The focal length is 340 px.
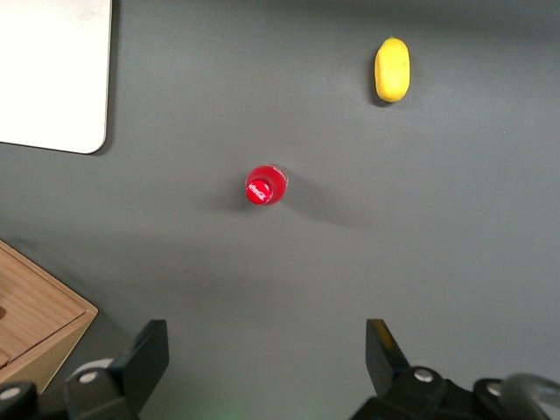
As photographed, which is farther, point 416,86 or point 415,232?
point 415,232

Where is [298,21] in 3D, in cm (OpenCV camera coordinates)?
(2.2, -28.6, 50.6)

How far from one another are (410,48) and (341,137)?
167mm

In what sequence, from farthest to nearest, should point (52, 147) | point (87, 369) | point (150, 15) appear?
point (52, 147) → point (150, 15) → point (87, 369)

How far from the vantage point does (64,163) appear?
55.1 centimetres

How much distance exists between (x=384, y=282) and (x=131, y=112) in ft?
1.630

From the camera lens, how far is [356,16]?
0.502 m

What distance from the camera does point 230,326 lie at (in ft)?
1.923

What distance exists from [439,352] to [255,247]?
36.9 cm

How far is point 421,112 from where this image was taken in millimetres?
521

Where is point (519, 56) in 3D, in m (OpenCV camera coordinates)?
(0.355, -0.233, 0.504)

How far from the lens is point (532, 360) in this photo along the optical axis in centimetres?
57.9

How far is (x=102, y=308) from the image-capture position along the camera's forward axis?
589mm

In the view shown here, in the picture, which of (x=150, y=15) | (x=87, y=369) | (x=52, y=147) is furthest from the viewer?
(x=52, y=147)

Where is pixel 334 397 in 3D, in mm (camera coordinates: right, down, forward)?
(91, 336, 601)

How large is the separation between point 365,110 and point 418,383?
1.594 feet

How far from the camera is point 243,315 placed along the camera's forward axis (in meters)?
0.582

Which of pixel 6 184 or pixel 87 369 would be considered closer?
pixel 87 369

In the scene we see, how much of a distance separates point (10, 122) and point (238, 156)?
37.6 centimetres

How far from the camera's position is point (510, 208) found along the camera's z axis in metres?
0.539

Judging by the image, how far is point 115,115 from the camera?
0.536 meters

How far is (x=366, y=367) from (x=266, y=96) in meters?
0.490

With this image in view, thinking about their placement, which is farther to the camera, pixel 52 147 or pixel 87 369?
pixel 52 147
